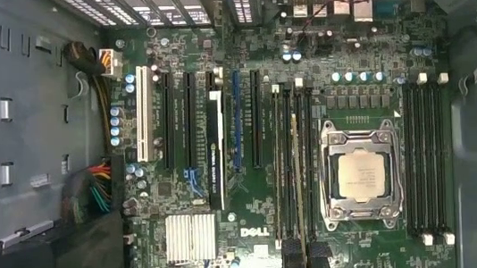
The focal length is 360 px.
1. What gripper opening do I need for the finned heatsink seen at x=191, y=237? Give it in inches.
roughly 1.7 in
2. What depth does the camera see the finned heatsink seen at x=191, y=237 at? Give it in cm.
Roughly 31.8 cm from the viewpoint.
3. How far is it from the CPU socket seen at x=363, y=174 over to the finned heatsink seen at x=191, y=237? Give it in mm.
approx 166 mm
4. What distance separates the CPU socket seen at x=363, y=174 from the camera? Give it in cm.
About 32.7 cm.
